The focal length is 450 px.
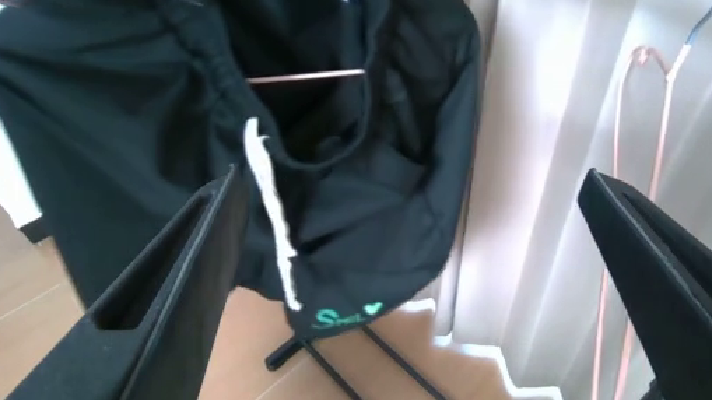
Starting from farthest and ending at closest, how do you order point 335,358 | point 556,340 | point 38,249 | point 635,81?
point 38,249, point 335,358, point 556,340, point 635,81

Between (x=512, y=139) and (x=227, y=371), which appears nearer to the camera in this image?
(x=512, y=139)

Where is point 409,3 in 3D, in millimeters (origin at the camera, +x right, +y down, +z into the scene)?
(58, -212, 485)

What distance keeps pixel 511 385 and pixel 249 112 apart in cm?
110.4

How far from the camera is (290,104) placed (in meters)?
0.512

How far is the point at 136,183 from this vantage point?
0.485 meters

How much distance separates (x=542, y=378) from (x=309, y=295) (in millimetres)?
866

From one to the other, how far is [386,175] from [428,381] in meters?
0.915

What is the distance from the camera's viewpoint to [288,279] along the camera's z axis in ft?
1.837

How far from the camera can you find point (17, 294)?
62.29 inches

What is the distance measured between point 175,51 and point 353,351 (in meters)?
1.054

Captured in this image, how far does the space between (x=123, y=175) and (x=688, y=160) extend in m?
0.719

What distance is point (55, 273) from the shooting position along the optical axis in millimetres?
1632

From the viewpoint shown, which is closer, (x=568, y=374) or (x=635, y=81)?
(x=635, y=81)

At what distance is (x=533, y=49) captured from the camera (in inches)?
27.14

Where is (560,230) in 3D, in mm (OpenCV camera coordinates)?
(399, 59, 855)

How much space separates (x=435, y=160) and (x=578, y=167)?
335 mm

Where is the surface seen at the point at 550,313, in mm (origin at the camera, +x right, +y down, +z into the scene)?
(443, 259, 994)

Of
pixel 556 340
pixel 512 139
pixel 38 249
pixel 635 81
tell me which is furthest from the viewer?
pixel 38 249

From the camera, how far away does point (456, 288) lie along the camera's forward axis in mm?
1185

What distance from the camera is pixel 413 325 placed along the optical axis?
1.367 meters

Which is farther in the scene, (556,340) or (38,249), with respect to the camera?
(38,249)

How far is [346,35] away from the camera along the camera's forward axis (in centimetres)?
50.3
